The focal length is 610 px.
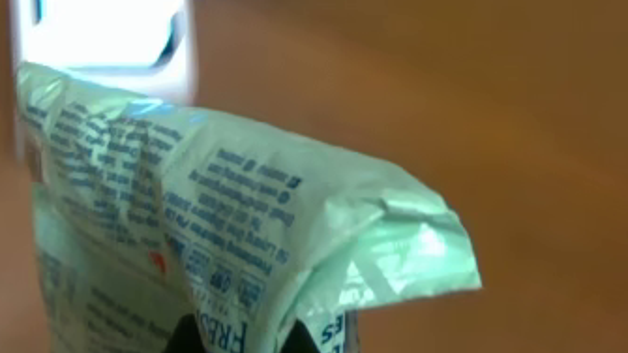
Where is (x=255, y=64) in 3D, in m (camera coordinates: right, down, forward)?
(-0.041, -0.077, 0.413)

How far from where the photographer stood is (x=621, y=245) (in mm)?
482

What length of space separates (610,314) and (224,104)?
319mm

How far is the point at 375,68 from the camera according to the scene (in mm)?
441

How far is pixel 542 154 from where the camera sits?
469 millimetres

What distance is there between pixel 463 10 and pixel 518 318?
0.220 meters

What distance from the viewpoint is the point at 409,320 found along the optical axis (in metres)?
0.400

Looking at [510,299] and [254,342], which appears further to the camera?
[510,299]

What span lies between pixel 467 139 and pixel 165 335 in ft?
1.241

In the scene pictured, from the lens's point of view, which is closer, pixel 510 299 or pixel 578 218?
pixel 510 299

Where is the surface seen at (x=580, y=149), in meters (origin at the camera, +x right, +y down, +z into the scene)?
(0.201, -0.022, 0.478)

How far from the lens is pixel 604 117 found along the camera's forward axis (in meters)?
0.483

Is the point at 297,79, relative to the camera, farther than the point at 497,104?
No

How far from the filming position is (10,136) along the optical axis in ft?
1.091

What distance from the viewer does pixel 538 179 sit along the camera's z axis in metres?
0.467

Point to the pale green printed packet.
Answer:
(231, 233)

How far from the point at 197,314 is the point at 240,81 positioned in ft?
1.100

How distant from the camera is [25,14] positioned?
11.07 inches
